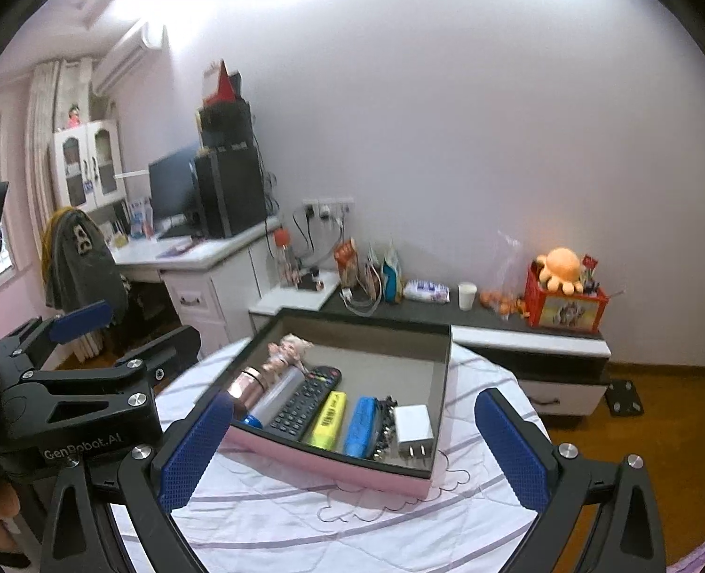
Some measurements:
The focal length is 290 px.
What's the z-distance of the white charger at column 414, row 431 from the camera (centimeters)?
28.3 centimeters.
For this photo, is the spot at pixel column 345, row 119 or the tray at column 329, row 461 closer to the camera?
The tray at column 329, row 461.
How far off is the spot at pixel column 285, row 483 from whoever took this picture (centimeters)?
25.5 centimeters.
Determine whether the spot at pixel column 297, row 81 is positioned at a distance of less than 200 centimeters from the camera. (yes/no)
Yes.
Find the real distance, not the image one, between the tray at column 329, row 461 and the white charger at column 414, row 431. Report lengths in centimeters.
9.9 centimeters.
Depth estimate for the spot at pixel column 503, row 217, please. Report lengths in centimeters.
103.1 centimeters.
